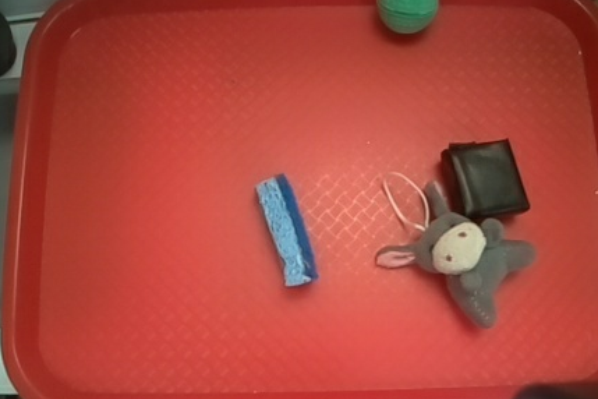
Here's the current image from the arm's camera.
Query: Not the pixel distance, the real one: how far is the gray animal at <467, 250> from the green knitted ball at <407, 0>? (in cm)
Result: 16.6 cm
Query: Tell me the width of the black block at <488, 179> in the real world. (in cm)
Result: 4.1 cm
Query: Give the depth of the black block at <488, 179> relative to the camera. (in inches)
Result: 10.8 in
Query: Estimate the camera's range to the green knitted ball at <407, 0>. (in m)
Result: 0.288 m
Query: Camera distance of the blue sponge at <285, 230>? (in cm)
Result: 27.2 cm
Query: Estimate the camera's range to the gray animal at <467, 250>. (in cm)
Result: 25.8 cm
